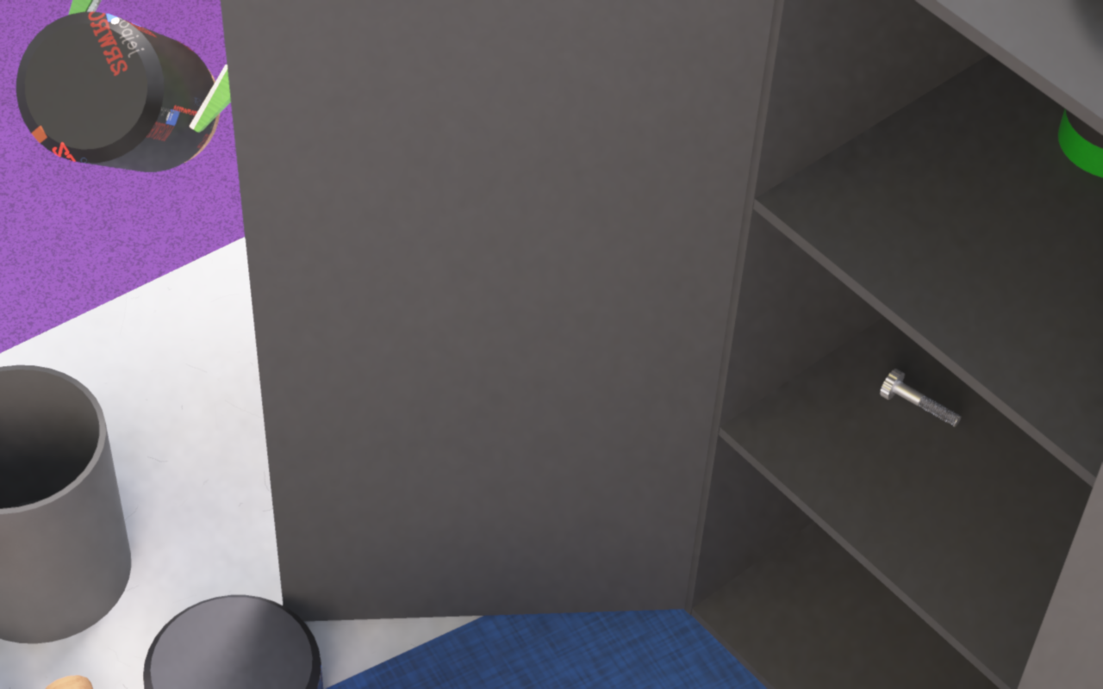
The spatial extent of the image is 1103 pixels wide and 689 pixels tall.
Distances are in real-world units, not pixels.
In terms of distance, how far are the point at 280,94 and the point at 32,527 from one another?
0.299 meters

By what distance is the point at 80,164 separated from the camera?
8.215ft

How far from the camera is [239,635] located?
1.057 meters

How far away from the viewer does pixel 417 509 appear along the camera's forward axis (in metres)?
1.034

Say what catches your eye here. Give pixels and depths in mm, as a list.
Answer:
- jar (113, 94): 976 mm

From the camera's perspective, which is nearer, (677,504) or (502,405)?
(502,405)

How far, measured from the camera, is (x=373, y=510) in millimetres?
1032

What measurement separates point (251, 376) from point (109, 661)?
19.3cm

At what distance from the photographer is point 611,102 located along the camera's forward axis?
84.1cm

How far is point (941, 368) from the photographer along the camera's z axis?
1.025 m

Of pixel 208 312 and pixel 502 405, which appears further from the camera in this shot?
pixel 208 312

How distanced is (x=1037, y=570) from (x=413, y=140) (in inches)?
13.23

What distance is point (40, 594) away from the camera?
3.476 ft

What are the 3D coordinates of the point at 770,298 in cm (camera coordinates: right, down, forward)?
(9.5, -2.0, 95.0)

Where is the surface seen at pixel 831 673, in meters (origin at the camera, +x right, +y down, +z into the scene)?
(0.140, 0.164, 1.089)

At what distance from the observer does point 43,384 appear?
3.511ft

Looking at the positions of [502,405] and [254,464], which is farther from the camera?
[254,464]

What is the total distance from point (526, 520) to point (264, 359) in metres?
0.171
